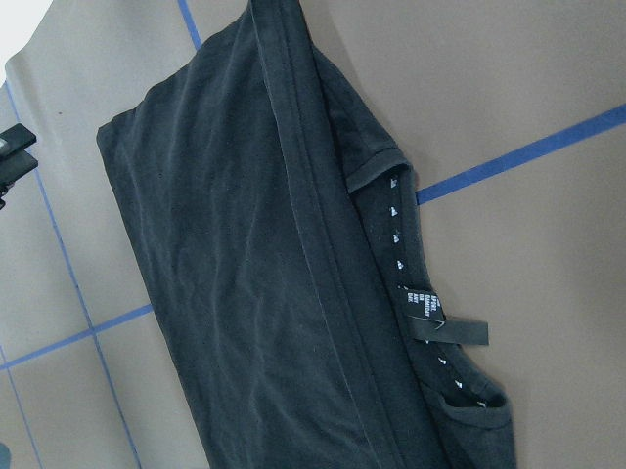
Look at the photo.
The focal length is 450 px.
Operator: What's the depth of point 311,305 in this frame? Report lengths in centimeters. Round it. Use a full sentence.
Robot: The scene depth at point 311,305 is 40 centimeters.
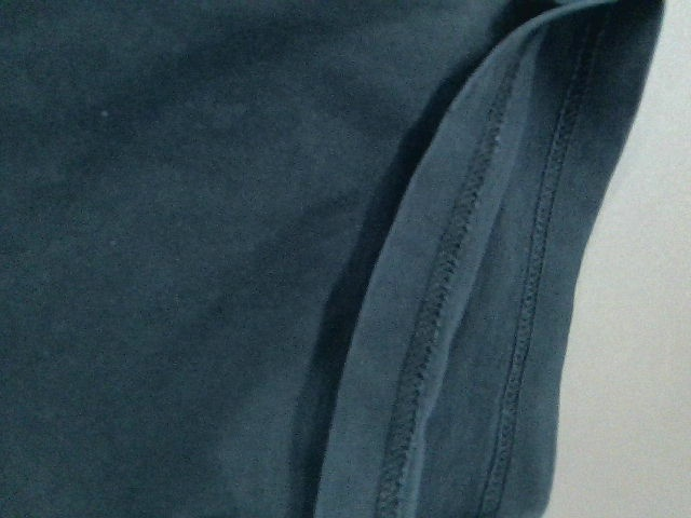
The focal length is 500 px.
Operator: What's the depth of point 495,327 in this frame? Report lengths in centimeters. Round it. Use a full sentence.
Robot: The scene depth at point 495,327 is 15 centimeters.
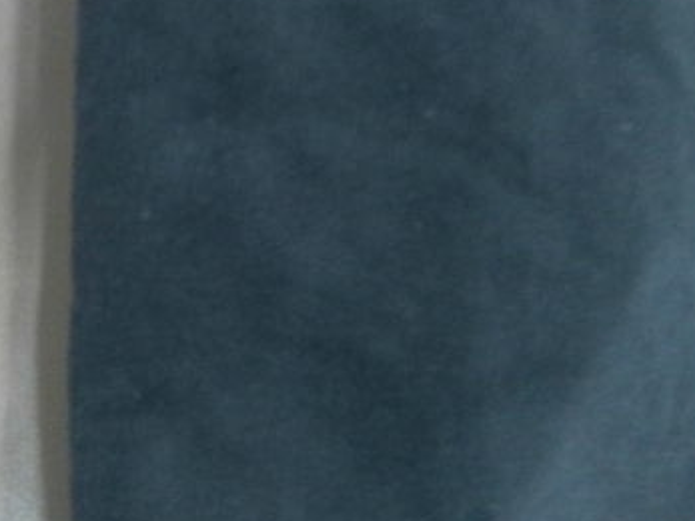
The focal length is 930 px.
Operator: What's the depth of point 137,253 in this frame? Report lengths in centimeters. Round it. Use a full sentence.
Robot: The scene depth at point 137,253 is 15 centimeters.
